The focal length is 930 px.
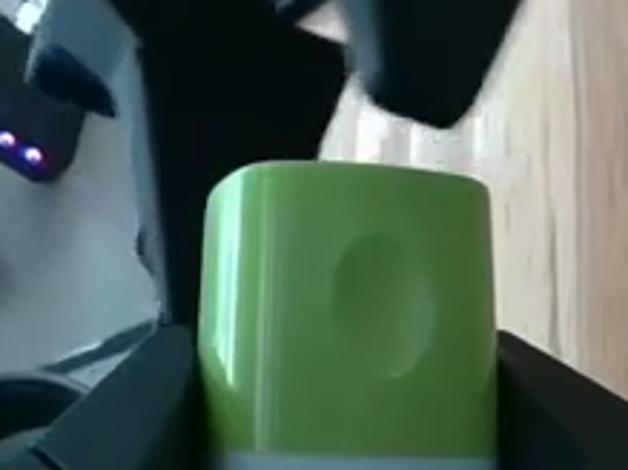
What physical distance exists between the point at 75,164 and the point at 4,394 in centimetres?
336.9

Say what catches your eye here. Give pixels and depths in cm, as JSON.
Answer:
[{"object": "cube", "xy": [351, 339], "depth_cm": 9.2}]

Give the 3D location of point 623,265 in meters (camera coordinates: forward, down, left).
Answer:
(0.386, 0.012, -0.125)

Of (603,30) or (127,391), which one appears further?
(603,30)

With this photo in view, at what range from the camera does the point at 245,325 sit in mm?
92

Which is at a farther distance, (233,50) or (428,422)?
(233,50)

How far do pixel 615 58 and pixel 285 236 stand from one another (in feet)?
1.274

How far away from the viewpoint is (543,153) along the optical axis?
451 millimetres

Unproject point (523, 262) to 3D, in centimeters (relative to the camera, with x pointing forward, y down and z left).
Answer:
(42.8, 1.2, -9.4)

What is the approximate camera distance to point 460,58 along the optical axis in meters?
0.101

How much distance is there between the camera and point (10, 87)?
3.510 m

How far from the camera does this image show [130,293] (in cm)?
272.7

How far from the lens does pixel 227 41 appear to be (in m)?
0.176

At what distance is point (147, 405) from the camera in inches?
3.32

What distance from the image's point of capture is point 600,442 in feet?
0.256

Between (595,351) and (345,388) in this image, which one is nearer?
(345,388)

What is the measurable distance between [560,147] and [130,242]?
100.58 inches

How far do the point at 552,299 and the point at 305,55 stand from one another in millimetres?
252
